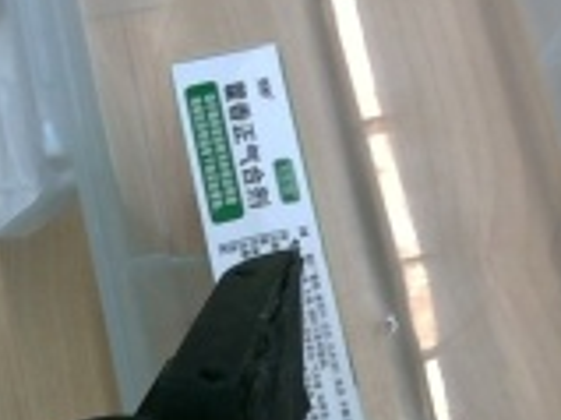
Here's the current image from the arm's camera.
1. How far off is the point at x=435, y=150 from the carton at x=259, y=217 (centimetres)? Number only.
12.6
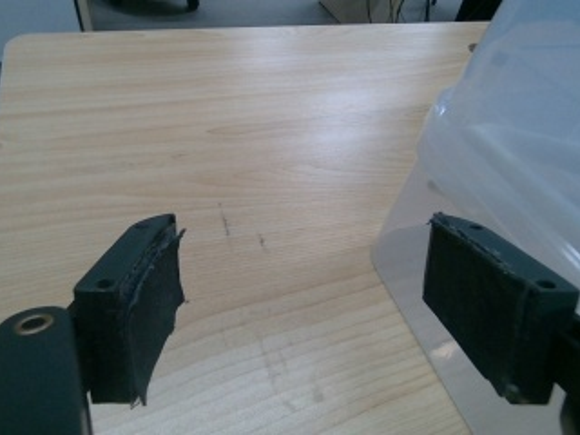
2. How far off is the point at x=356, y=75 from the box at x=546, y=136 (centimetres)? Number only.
30.2
